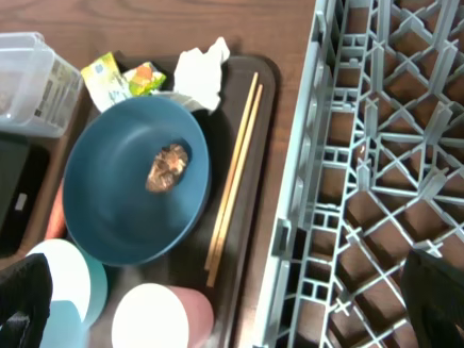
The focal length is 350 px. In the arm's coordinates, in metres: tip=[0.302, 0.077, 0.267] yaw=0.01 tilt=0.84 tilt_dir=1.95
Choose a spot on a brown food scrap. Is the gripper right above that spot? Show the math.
Brown food scrap: pixel (169, 165)
Going straight down, the gripper lands at: (330, 278)
Offset right in the image ≈ -0.174 m
Offset up in the image ≈ 0.128 m
Image right, in the arm's axes = (cos(yaw), sin(yaw)) = (cos(0.01), sin(0.01)) = (1.000, 0.010)
Image up, in the arm's axes = (-sin(yaw), cos(yaw)) = (-0.010, 1.000)
Move = offset right × image right + offset up × image up = -0.174 × (1.000, 0.010) + 0.128 × (-0.010, 1.000) = (-0.175, 0.126) m
New position = tip + move = (0.302, 0.077) + (-0.175, 0.126) = (0.127, 0.203) m
Distance to move = √((-0.175)² + 0.126²) = 0.216 m
Lined up (within 0.02 m)? 0.216 ≥ 0.02, so no
